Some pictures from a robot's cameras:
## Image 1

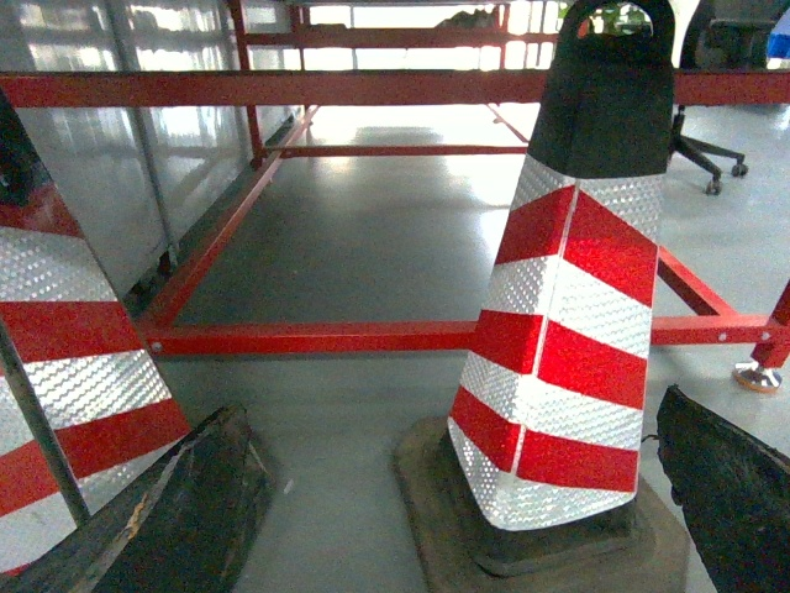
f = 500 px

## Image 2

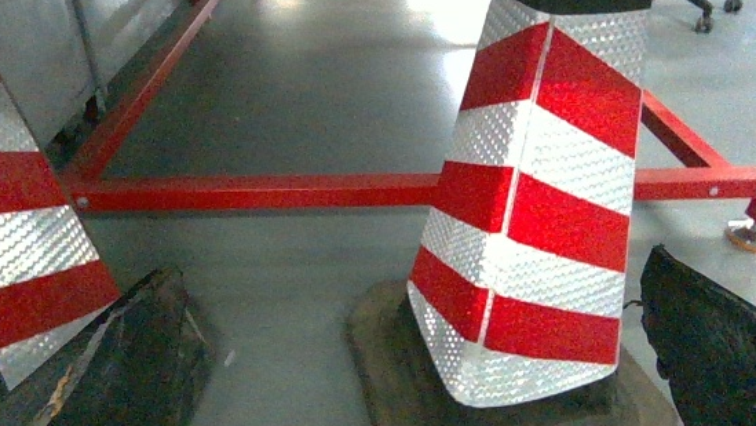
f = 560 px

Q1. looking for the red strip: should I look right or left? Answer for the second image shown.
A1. Right

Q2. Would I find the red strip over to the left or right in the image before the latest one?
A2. Right

